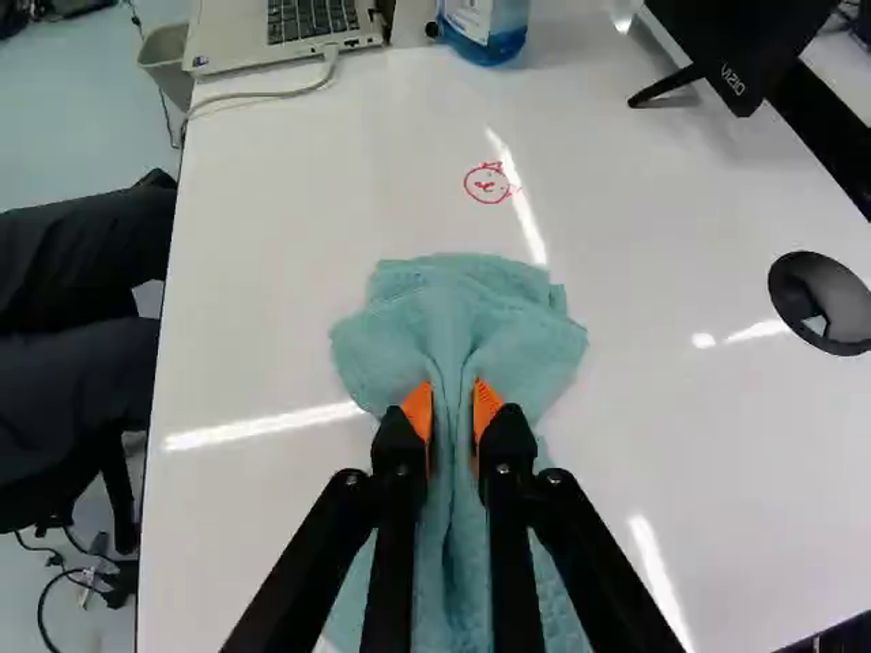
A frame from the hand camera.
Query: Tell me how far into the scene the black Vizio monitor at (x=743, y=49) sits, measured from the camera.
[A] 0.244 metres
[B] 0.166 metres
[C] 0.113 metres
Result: A
